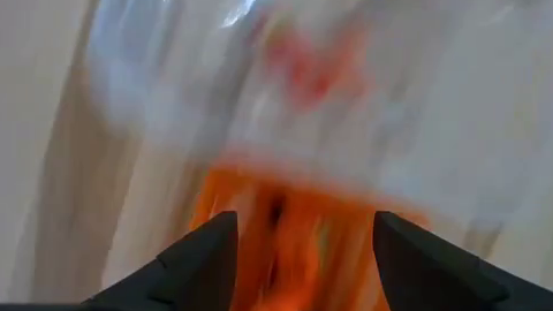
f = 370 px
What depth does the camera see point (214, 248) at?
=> 7.9 centimeters
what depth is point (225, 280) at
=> 8.8 centimeters
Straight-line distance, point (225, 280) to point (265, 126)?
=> 13.8 centimeters
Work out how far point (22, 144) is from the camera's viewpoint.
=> 18.7 centimeters
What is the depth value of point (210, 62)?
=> 20.6 centimeters
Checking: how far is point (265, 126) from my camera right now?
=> 21.7 centimeters
